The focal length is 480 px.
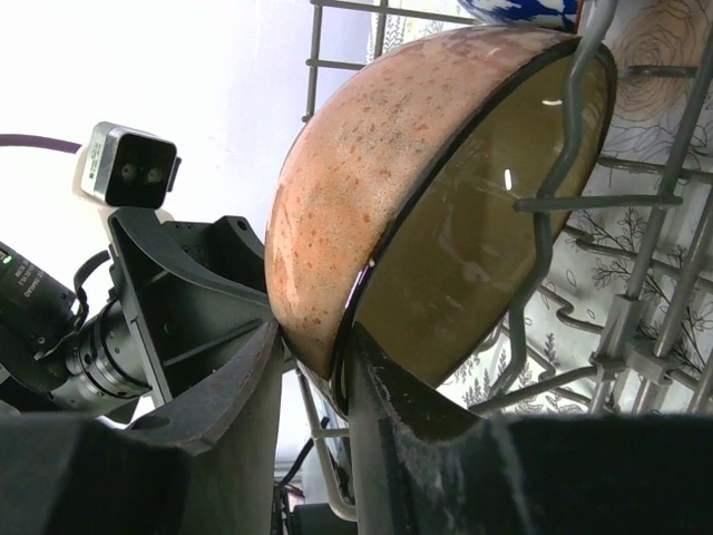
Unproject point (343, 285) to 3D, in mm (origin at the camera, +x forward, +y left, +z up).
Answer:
(114, 3, -4)

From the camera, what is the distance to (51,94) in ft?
1.623

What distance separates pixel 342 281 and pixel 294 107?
49.2 cm

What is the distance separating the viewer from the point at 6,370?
10.53 inches

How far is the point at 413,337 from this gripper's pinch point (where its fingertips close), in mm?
58

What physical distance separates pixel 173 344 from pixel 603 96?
19.8cm

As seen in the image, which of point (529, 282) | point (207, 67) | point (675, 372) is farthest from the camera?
point (207, 67)

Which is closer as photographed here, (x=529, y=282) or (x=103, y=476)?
(x=103, y=476)

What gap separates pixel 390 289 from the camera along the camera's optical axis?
0.631 feet

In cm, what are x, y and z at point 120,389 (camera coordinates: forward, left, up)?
(27.2, 13.9, -7.2)

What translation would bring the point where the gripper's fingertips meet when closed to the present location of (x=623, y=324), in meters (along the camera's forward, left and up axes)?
(0.023, -0.104, 0.000)

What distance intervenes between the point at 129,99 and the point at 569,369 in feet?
1.686

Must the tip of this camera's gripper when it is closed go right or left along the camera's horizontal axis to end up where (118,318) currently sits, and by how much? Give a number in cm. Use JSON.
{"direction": "left", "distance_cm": 11.6}

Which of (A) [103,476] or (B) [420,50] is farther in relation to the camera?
(B) [420,50]

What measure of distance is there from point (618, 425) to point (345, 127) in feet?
0.329

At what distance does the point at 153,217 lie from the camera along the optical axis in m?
0.239

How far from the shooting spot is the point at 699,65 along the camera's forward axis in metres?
0.150

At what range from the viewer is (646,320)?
169mm

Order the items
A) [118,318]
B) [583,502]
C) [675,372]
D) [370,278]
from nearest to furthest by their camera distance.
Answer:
1. [583,502]
2. [370,278]
3. [675,372]
4. [118,318]

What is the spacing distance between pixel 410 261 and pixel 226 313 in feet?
0.283

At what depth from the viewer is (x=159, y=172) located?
28.0 centimetres

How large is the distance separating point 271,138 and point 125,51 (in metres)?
0.181

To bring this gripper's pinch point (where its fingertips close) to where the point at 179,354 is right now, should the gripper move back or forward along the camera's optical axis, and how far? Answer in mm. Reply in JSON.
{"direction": "forward", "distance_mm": 73}

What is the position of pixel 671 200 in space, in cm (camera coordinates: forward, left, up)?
(15.5, -9.6, 2.1)

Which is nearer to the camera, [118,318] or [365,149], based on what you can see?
[365,149]

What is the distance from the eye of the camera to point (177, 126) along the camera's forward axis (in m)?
0.539

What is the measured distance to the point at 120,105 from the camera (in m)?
0.515
